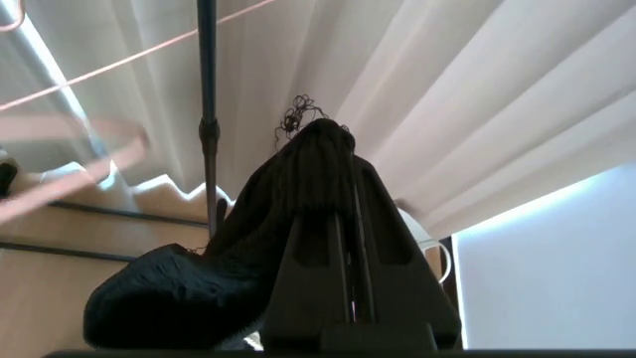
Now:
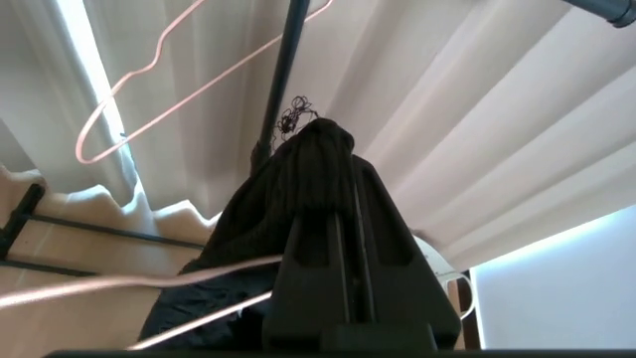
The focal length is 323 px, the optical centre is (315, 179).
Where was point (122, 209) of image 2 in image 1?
[99, 185]
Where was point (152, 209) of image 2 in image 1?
[130, 184]
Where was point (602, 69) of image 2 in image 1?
[576, 26]
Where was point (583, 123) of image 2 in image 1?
[558, 86]
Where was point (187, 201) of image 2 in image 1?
[165, 176]
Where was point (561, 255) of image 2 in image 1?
[540, 220]
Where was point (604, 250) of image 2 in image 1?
[580, 214]
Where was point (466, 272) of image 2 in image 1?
[446, 240]
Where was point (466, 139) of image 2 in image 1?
[437, 106]
